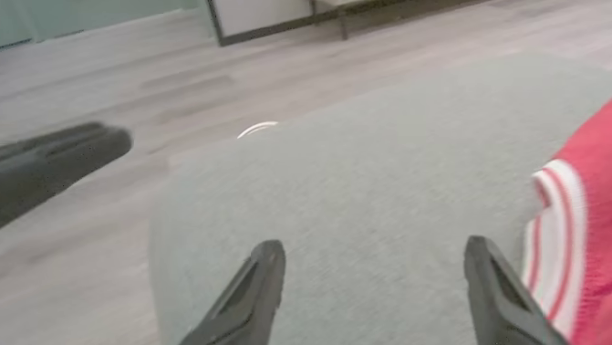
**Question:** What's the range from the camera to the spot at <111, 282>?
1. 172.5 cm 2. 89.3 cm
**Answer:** 2

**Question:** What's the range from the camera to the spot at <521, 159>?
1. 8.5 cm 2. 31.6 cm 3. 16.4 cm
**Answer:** 2

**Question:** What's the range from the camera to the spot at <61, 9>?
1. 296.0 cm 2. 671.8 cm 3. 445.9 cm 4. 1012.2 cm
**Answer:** 1

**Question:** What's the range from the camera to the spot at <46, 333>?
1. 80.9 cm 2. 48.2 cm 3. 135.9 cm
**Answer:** 1

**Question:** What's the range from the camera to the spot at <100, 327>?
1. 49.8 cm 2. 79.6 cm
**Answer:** 2

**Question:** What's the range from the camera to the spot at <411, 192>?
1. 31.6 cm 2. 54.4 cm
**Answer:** 1

